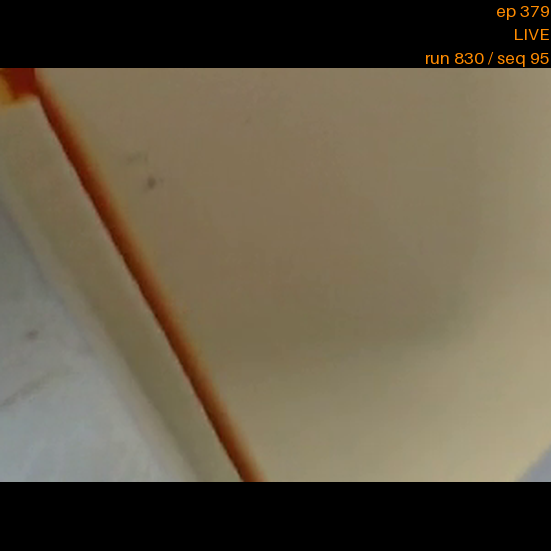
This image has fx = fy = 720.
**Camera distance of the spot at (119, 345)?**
126 millimeters

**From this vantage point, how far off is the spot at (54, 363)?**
120 millimeters

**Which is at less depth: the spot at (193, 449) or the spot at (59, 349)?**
the spot at (59, 349)

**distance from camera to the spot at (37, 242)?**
113 millimeters

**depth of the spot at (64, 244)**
116 millimeters

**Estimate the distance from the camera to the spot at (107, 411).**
128 millimeters

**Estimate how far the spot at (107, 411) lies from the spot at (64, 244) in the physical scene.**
32 millimeters

